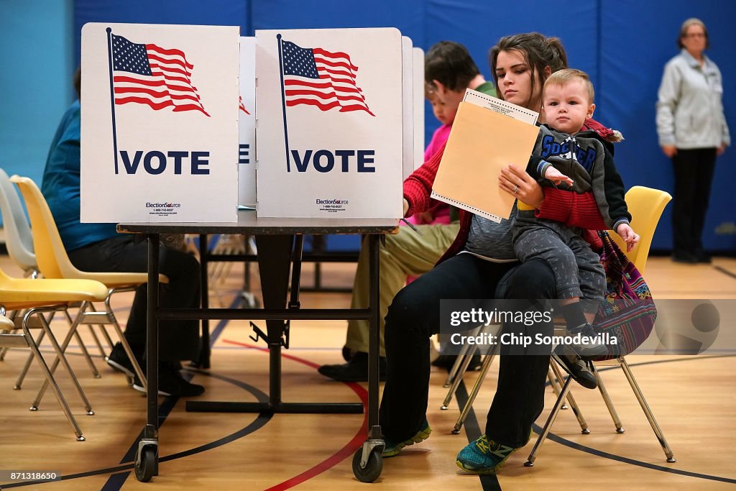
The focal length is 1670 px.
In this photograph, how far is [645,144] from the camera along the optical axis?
15297 millimetres

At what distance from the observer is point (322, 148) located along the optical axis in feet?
15.2

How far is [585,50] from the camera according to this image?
14922mm

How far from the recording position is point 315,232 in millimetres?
4422

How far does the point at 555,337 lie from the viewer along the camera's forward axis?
185 inches

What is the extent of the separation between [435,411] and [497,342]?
0.98 m

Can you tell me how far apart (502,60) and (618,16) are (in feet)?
32.7

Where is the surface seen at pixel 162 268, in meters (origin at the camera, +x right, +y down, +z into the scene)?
(-0.78, 0.09, 6.33)

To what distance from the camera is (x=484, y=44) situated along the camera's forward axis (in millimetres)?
14937

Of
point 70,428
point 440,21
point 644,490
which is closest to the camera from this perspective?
point 644,490

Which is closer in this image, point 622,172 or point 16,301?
point 16,301

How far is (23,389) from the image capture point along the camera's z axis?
259 inches

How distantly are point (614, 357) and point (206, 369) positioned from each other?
292 cm

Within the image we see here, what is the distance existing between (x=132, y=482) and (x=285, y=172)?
96 centimetres

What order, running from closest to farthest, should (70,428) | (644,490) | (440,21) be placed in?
(644,490)
(70,428)
(440,21)

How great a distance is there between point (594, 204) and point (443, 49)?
109 inches

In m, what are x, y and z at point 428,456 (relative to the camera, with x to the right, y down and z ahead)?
(0.18, 0.65, 5.14)

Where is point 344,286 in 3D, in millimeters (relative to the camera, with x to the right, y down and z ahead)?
(-168, 294, 12008)

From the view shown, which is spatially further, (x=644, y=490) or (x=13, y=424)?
(x=13, y=424)

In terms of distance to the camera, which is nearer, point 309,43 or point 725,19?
point 309,43

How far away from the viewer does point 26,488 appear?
176 inches

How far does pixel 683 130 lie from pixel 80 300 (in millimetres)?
9573

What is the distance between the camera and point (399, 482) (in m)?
4.69
